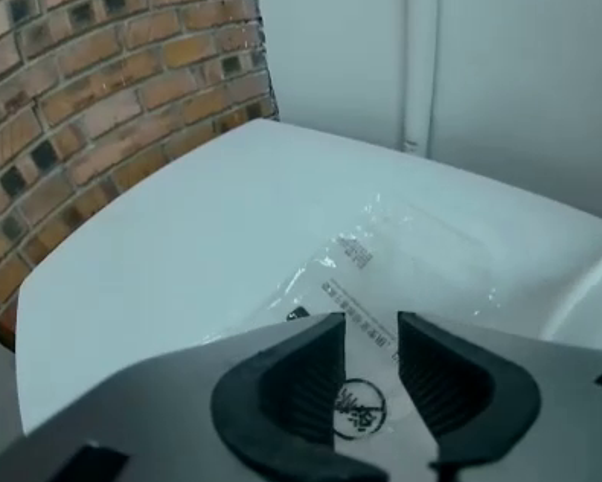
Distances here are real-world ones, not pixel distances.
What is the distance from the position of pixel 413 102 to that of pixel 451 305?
0.296m

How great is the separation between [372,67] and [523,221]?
0.332 metres

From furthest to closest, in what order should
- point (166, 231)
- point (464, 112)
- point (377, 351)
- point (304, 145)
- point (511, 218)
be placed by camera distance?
point (304, 145), point (166, 231), point (464, 112), point (511, 218), point (377, 351)

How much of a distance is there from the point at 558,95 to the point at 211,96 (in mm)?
619

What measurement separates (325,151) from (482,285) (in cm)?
34.7

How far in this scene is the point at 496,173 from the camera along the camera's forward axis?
0.264m

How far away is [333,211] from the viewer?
0.286m

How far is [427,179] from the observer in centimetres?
28.2

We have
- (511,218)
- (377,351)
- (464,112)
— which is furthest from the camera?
(464,112)

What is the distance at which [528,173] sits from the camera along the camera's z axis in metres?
0.223

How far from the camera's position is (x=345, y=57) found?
32.6 centimetres

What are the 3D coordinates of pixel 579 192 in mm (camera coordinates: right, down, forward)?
(391, -55, 171)

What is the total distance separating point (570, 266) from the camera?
0.421ft

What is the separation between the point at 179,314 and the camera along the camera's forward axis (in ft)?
0.787

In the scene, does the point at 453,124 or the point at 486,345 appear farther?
the point at 453,124

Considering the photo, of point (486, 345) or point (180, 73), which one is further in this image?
point (180, 73)

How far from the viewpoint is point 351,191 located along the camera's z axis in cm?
30.6

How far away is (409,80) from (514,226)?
25.9 centimetres

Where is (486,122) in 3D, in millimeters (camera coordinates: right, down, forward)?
(258, -167, 229)

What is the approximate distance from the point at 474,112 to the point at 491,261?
229mm

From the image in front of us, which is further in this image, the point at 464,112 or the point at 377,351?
the point at 464,112

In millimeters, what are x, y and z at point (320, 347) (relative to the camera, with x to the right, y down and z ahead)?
(6, 40, 86)

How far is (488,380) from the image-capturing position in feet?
0.143
